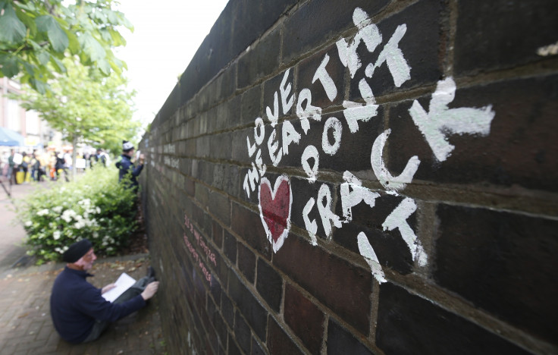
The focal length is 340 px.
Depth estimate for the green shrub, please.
4.262m
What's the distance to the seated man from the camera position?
2.749m
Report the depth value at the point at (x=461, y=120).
0.651m
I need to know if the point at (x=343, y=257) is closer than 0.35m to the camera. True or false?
False
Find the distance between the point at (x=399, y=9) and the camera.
0.718m
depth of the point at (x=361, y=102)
0.777m
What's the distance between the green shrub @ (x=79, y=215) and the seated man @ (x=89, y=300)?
1.860m
